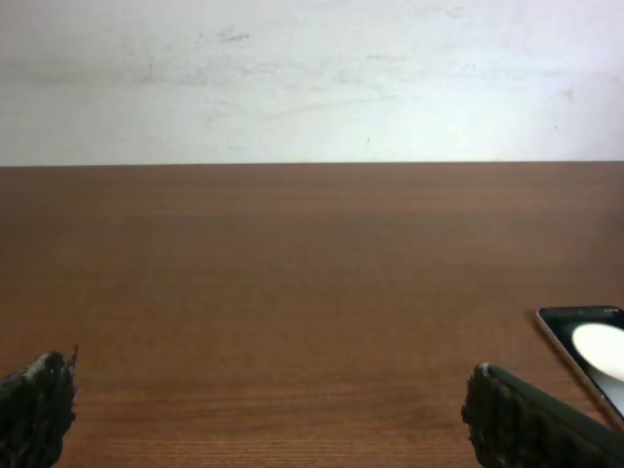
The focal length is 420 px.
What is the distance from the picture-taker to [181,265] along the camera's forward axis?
40.2cm

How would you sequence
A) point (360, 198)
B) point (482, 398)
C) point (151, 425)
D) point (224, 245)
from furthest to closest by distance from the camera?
point (360, 198) > point (224, 245) > point (151, 425) > point (482, 398)

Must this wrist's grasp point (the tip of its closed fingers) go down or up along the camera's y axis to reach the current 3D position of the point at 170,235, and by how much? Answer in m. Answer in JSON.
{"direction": "up", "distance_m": 0.032}

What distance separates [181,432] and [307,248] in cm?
22.2

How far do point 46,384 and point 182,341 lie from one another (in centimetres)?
25.1

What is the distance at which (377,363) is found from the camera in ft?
1.027

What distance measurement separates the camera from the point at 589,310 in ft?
1.207

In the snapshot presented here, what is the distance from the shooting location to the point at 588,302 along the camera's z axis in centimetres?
38.2

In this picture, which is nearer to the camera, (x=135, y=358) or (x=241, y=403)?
(x=241, y=403)

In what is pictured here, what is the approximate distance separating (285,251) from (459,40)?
36.0cm

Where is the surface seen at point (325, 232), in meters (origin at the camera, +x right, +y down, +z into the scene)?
(0.014, -0.002, 0.466)

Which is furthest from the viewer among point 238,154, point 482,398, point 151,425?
point 238,154

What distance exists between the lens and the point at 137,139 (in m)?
0.579

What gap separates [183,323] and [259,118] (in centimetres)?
33.7

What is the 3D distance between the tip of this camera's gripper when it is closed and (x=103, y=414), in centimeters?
22.7

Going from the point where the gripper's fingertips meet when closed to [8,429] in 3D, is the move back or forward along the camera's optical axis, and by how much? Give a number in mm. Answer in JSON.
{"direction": "back", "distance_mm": 26}

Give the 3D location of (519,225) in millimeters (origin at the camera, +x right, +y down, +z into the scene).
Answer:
(231, -10, 491)

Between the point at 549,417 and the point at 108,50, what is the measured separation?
592mm

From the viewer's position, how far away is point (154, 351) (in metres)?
0.310

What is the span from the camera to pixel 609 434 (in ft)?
0.223

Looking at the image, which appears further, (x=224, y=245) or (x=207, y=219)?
(x=207, y=219)

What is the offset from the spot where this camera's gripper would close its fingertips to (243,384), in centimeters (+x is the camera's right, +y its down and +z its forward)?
(-3.9, 7.1, 19.7)

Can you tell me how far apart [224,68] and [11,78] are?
0.280m

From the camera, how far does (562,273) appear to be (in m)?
0.417

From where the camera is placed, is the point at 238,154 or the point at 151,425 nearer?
the point at 151,425

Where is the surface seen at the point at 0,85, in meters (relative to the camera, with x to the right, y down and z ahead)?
(-0.410, -0.197, 0.520)

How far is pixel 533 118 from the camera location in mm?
617
